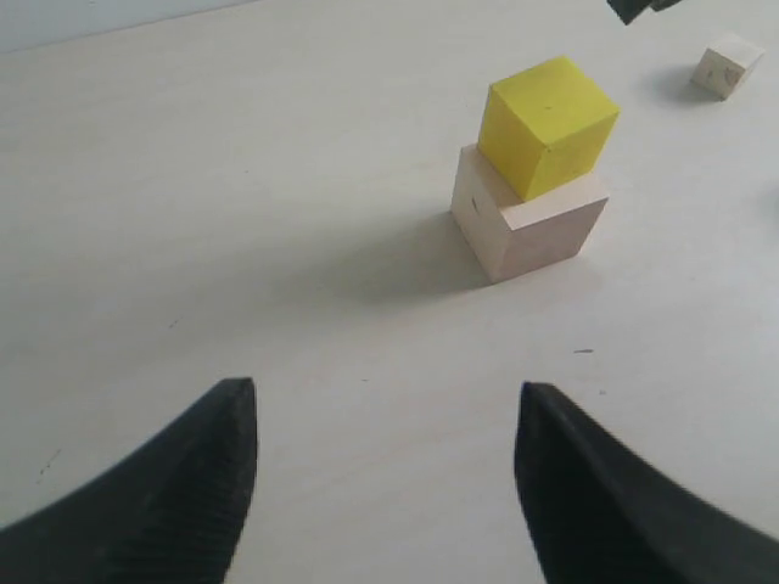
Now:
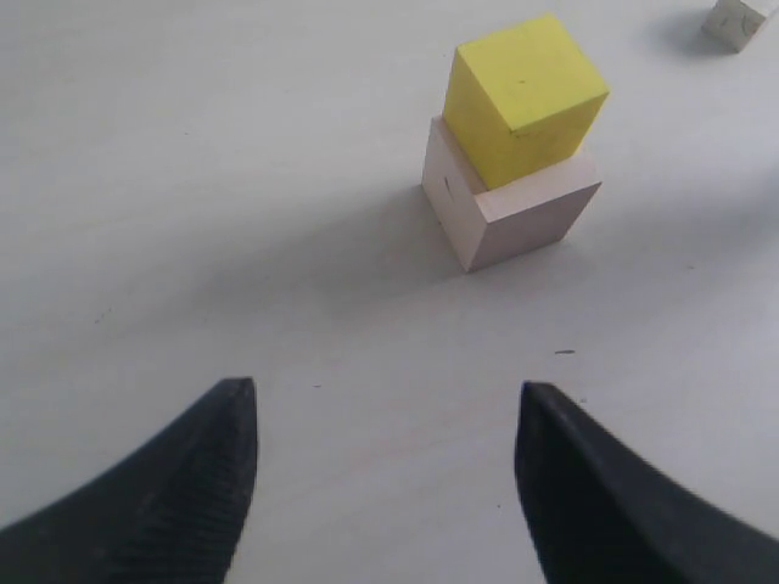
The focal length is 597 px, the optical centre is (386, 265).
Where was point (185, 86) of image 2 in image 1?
[243, 131]
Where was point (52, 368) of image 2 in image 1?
[131, 364]
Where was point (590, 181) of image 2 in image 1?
[600, 196]
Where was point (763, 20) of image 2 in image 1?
[744, 71]
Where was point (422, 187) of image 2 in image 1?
[451, 213]
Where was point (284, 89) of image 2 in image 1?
[328, 132]
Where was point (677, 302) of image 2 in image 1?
[682, 309]
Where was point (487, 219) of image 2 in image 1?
[512, 228]
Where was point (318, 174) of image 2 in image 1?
[359, 202]
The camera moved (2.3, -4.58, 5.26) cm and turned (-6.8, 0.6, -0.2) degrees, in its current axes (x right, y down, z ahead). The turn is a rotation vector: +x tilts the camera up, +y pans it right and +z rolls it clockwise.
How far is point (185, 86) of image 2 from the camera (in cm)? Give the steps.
Match in image 1: (243, 131)
Lens distortion: small
Without the rotation = (243, 131) rotated by (6.8, -0.6, 0.2) degrees = (232, 53)
Shift in x = 232 - 185 = 47 px
Pixels from centre = 232 - 386 = -154 px
Depth = (focal length * move right - pixels from centre * move ahead) / shift = (597 * 2.3 - (-154) * 5.26) / 47 = (1373.1 - (-810.04)) / 47 = 2183.14 / 47 = 46.4 cm
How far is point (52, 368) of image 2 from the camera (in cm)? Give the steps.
Match in image 1: (131, 364)
Lens distortion: small
Without the rotation = (131, 364) rotated by (6.8, -0.6, 0.2) degrees = (127, 292)
Shift in y = 292 - 368 = -76 px
Pixels from centre = 292 - 265 = 27 px
Depth = (focal length * move down - pixels from centre * move ahead) / shift = (597 * (-4.58) - 27 * 5.26) / (-76) = (-2734.26 - 142.02) / (-76) = -2876.28 / (-76) = 37.8 cm
